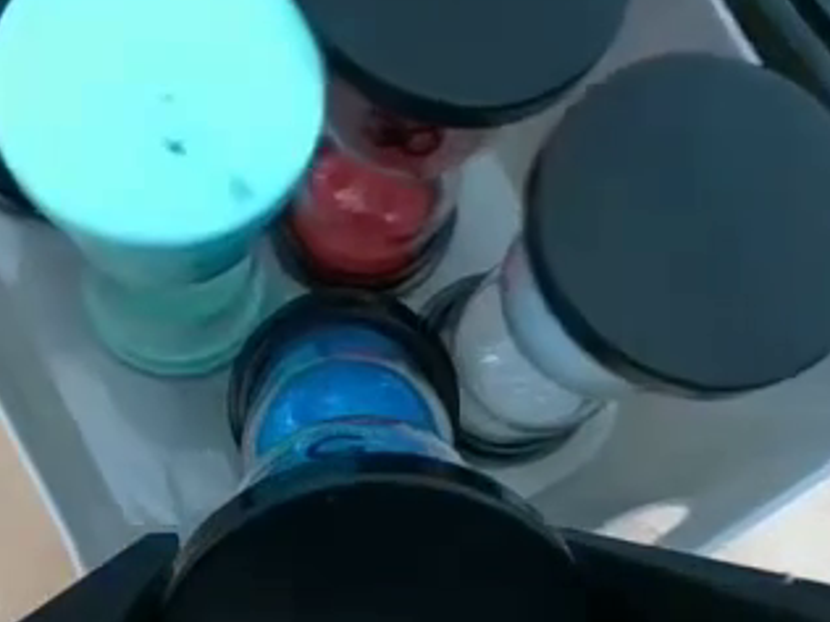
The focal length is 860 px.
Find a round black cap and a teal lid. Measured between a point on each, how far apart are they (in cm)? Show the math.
Round black cap: pixel (463, 38), depth ≈ 11.4 cm
Teal lid: pixel (153, 59), depth ≈ 11.3 cm
Offset across the image ≈ 4.1 cm
Depth offset = 11.4 - 11.3 = 0.1 cm
Total distance = sqrt(offset across the image^2 + depth offset^2) = sqrt(4.1^2 + 0.1^2) = 4.1 cm
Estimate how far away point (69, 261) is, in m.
0.208
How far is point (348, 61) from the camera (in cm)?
11.5
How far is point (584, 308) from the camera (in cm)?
11.0
